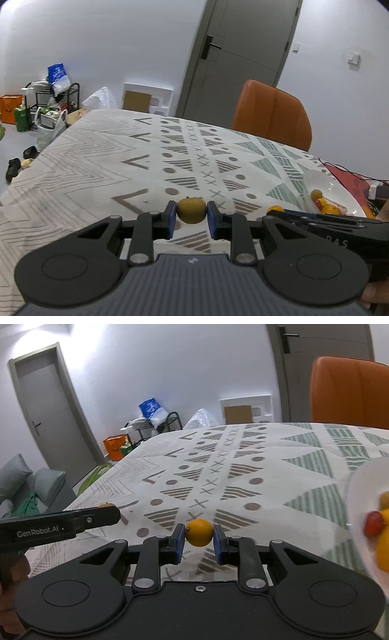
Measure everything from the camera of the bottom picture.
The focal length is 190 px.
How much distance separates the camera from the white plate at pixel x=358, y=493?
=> Around 13.4 centimeters.
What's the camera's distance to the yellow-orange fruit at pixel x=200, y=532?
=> Somewhere near 12.3 centimeters.
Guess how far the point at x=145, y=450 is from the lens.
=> The point at x=145, y=450 sits about 45.4 centimeters away.
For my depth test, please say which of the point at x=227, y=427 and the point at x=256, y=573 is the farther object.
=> It would be the point at x=227, y=427.
